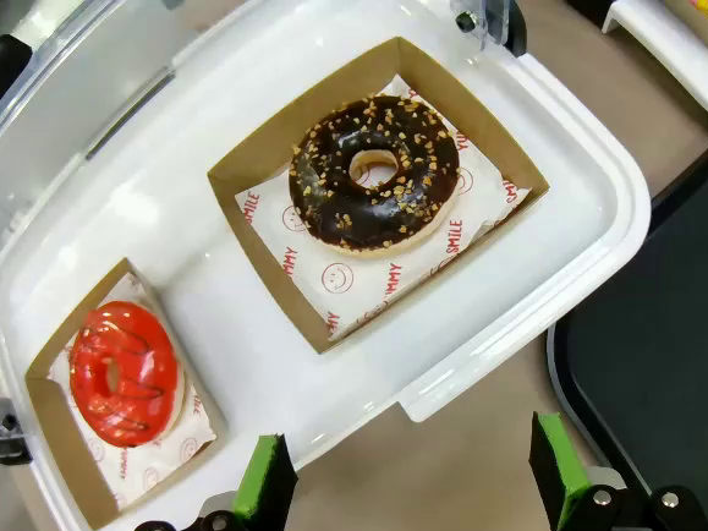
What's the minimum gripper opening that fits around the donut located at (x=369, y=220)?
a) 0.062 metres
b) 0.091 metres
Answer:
b) 0.091 metres
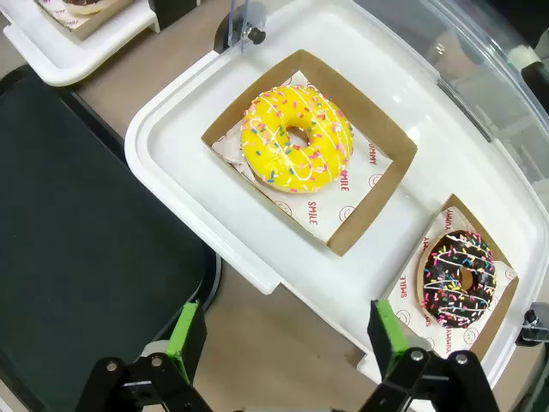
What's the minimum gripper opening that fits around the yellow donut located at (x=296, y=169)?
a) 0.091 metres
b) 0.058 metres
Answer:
a) 0.091 metres
